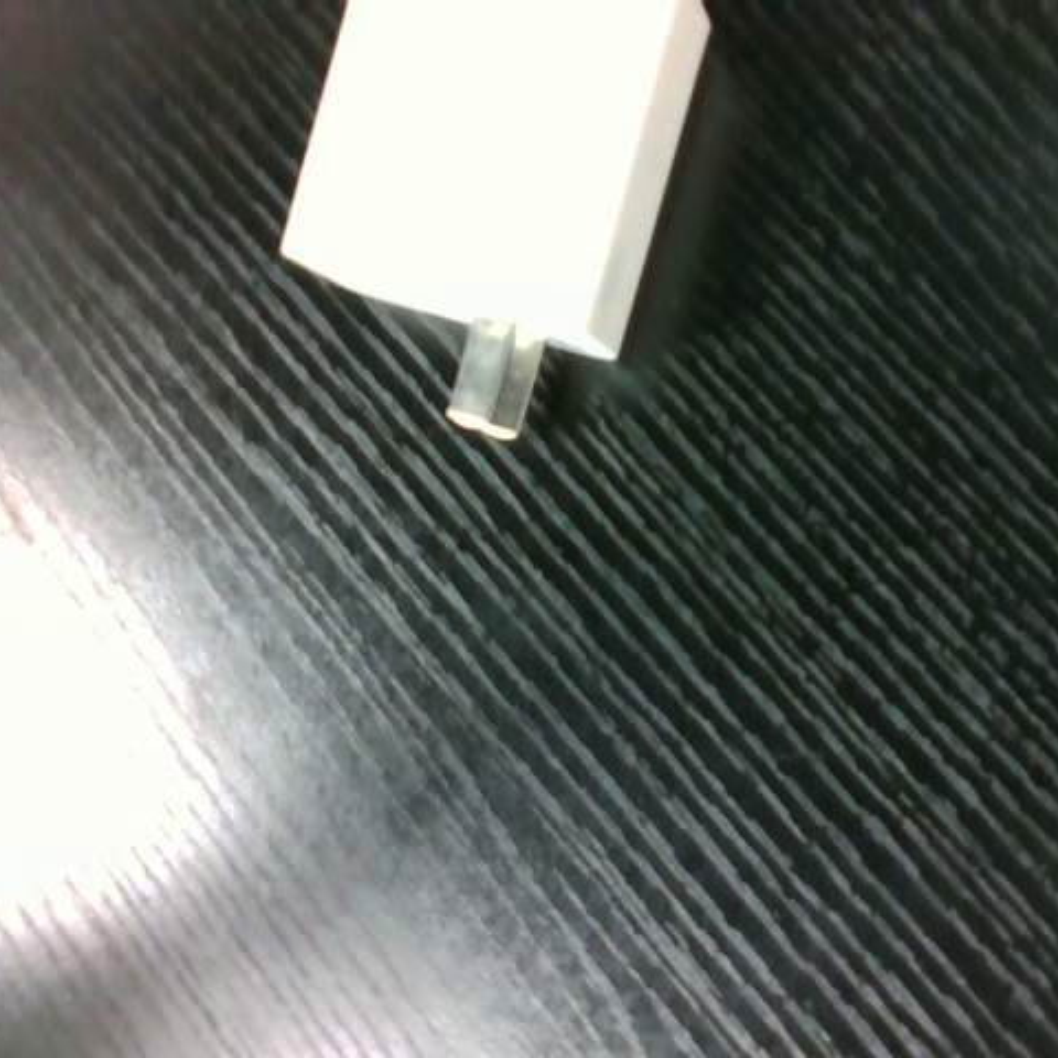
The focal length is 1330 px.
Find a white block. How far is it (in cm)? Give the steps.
Pixel: (497, 157)
Opposite edges: (322, 94), (664, 190)
Size in pixels = sqrt((664 - 322)**2 + (190 - 94)**2) = 355 px
Physical size ~ 4.9 cm
Depth = focal length * physical size / size in pixels = 1330 * 4.9 / 355 = 18.4 cm
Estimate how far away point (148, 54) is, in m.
0.215
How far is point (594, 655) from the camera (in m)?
0.196
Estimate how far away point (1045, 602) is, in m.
0.185
